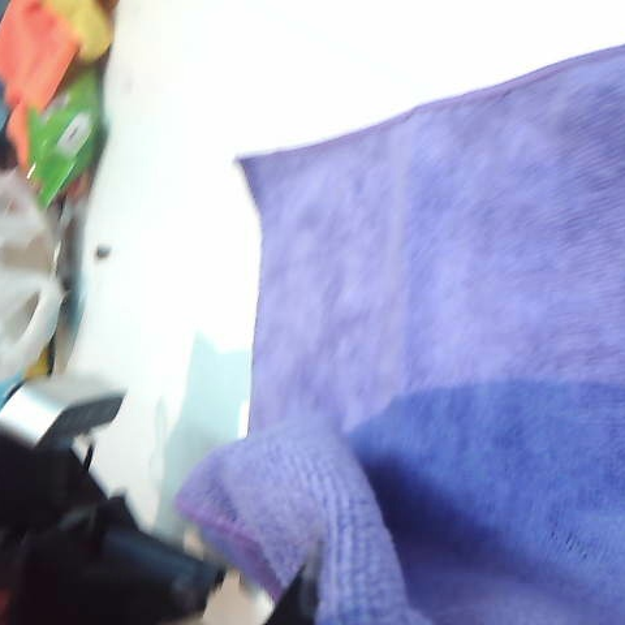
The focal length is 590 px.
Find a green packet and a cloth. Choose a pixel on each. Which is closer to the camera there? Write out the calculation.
Green packet: at (65, 133), depth ≈ 67.2 cm
Cloth: at (534, 292), depth ≈ 20.1 cm
Depths: 20.1 < 67.2
Closer to the camera: cloth
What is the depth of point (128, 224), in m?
0.589
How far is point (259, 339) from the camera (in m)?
0.347
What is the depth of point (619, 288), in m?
0.176
